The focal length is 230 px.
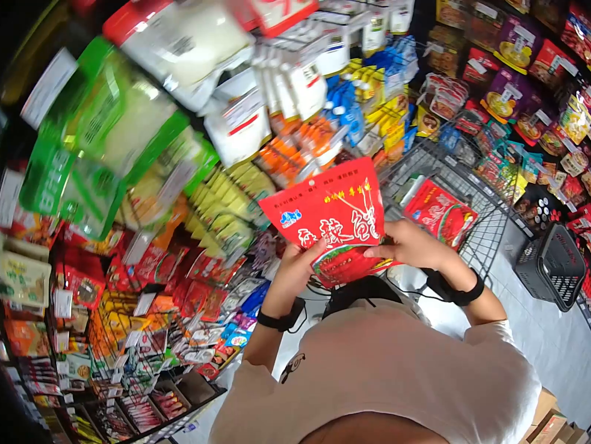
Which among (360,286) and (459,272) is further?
(360,286)

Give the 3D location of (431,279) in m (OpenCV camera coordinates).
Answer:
(0.242, 0.103, 0.345)

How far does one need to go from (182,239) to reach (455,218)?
0.95 m

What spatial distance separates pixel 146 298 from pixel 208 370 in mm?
1244

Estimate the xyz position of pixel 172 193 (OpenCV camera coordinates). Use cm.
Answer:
(-22.2, -5.2, 36.4)

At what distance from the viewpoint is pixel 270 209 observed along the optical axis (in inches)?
13.81

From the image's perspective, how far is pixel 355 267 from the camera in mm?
379

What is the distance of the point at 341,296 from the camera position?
556 mm

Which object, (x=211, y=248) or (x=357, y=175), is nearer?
(x=357, y=175)

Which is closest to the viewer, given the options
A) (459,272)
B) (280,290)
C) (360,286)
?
(459,272)

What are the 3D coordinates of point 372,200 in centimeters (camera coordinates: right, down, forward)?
(11.0, -3.1, 31.5)

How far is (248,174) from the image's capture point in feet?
2.33

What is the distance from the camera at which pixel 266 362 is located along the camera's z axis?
15.41 inches

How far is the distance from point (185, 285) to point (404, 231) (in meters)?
0.77

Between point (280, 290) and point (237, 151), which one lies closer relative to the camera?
point (280, 290)

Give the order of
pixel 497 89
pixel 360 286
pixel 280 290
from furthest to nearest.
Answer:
pixel 497 89 → pixel 360 286 → pixel 280 290

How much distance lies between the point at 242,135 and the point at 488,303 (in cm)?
65.6

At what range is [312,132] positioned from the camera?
2.288 feet

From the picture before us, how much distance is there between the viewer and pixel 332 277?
16.43 inches

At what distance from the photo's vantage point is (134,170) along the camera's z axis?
30.0 cm

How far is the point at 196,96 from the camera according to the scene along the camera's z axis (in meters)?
0.28

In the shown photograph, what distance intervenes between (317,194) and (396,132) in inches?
37.09

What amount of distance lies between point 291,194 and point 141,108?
265 mm
